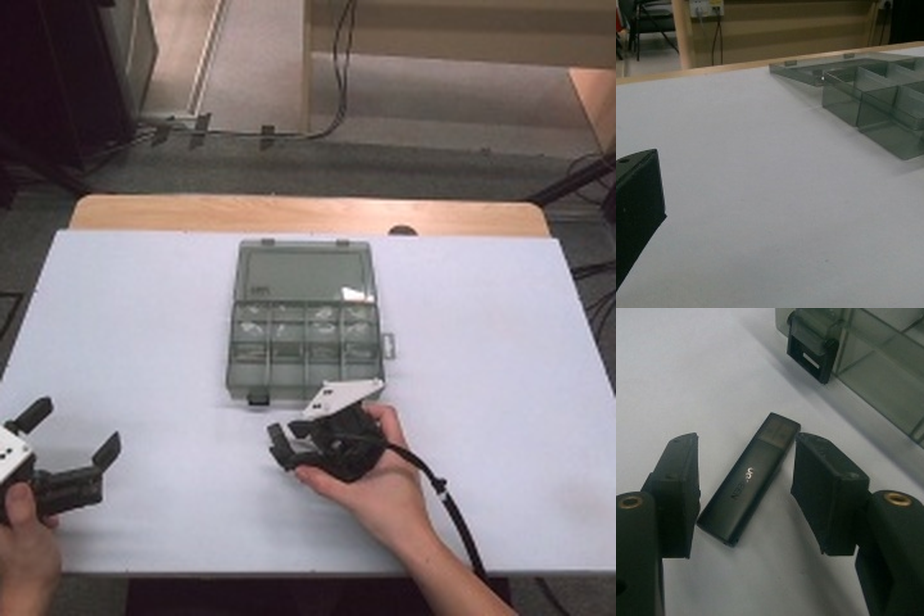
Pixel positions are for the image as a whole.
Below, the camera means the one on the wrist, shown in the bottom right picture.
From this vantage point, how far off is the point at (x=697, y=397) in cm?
Somewhere near 14.4 centimeters.

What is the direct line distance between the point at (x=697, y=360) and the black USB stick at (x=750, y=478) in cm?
It comes to 8.3 centimeters.

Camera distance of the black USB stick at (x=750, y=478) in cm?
11.6 centimeters.

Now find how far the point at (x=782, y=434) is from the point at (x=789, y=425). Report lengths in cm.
Approximately 0.6 centimeters.

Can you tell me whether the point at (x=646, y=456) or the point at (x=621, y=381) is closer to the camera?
The point at (x=646, y=456), it seems.

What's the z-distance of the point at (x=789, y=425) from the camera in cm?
About 12.7 centimeters from the camera.

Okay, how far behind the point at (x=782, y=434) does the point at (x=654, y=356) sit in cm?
The gap is 3.3 centimeters.

